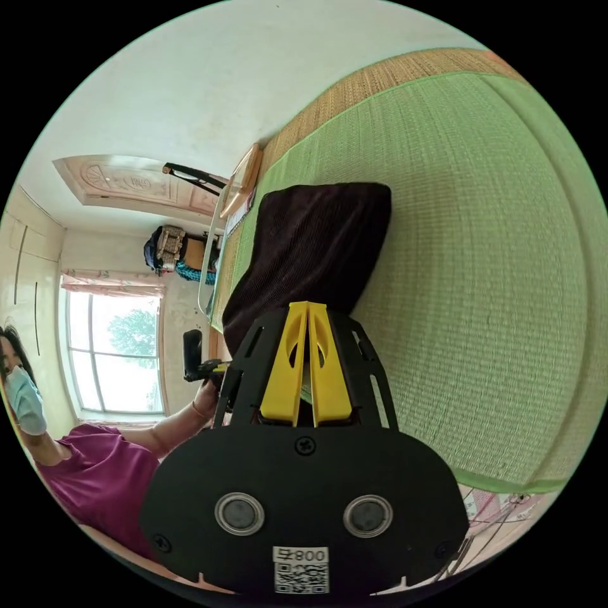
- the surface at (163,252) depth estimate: 2200 mm
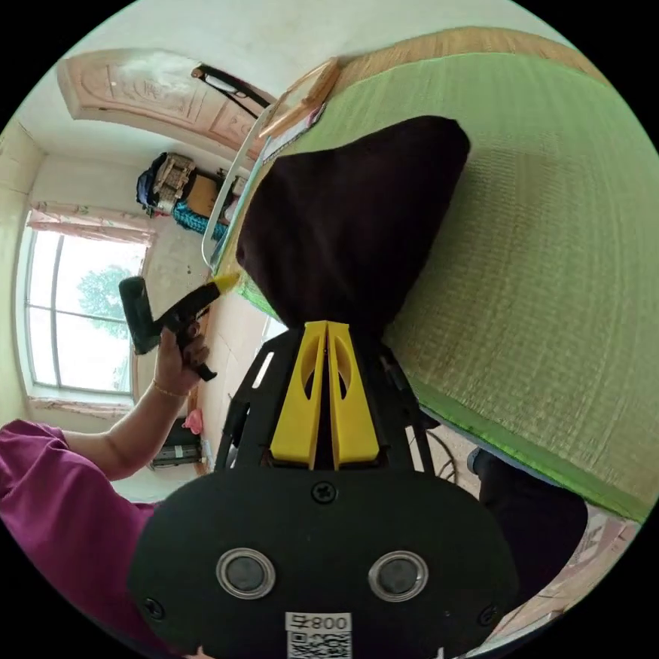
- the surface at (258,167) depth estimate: 868 mm
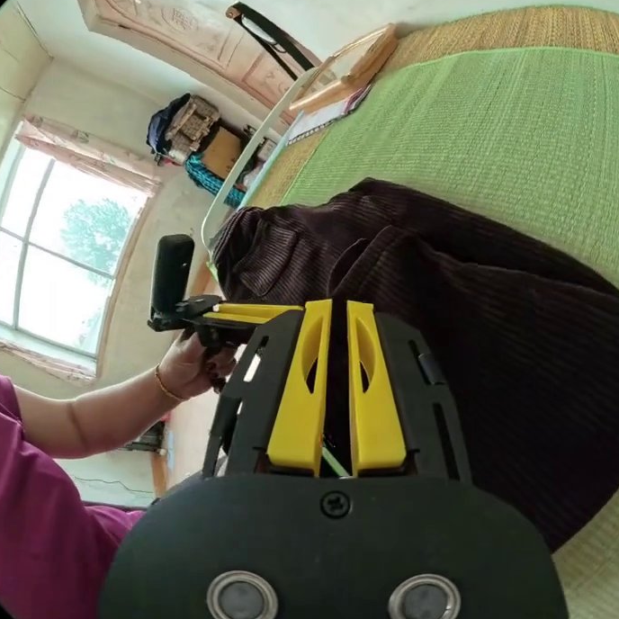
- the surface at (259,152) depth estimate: 2616 mm
